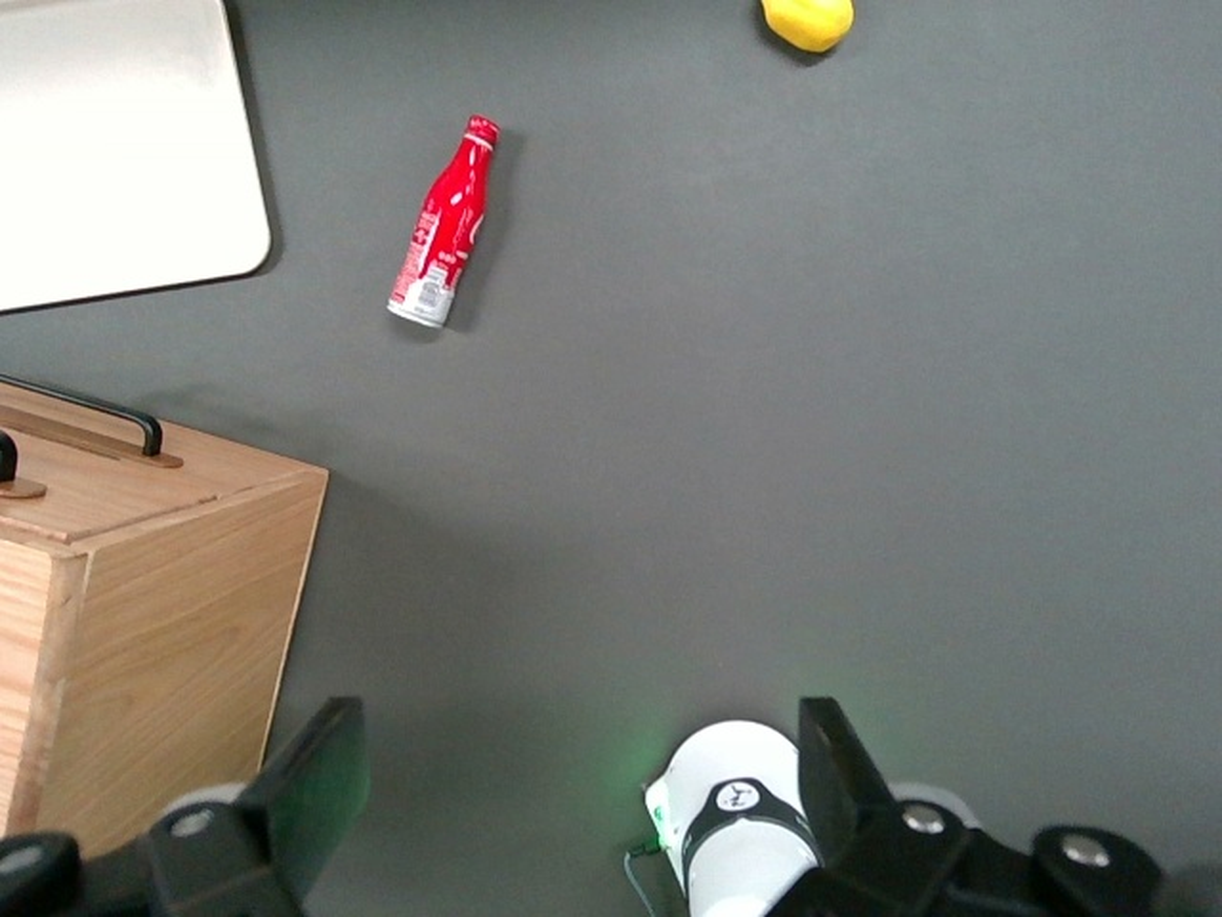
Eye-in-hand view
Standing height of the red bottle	4.4 cm.
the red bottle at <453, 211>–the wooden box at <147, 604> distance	39.1 cm.
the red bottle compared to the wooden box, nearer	The wooden box.
